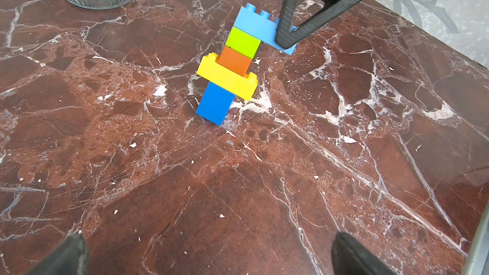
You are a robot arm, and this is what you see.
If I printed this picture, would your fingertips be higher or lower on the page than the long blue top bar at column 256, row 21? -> The fingertips are lower in the picture.
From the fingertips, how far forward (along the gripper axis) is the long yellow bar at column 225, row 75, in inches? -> 7.4 inches in the pointing direction.
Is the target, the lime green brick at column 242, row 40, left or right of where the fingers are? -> Right, as far as I can tell.
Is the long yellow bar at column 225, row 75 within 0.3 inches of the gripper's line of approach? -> no
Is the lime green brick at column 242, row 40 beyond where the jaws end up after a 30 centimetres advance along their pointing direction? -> no
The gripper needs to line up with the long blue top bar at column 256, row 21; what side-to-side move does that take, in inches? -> From here, 1.8 inches to the right.
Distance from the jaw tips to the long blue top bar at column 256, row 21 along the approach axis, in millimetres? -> Estimated 190 millimetres.
